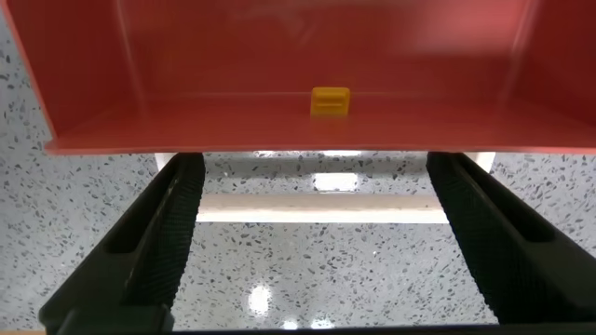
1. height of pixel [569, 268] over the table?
106 millimetres
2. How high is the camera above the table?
156 millimetres
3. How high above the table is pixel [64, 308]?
114 millimetres
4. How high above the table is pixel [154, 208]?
84 millimetres
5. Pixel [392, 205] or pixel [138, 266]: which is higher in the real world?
pixel [138, 266]
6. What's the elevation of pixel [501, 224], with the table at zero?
92 millimetres
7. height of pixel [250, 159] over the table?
0 millimetres
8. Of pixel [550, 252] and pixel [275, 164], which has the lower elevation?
pixel [275, 164]
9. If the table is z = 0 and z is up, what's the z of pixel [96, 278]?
108 millimetres
